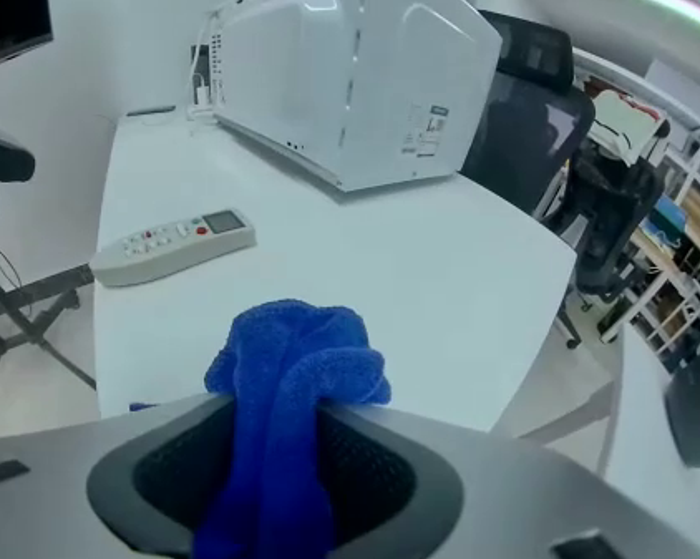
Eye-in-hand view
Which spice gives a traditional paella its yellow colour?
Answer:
Saffron
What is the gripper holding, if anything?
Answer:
A blue cloth
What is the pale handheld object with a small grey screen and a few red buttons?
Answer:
A remote control
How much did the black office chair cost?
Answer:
I can't tell the chair's price from a photo.
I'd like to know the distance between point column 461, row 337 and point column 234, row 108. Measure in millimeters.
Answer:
474
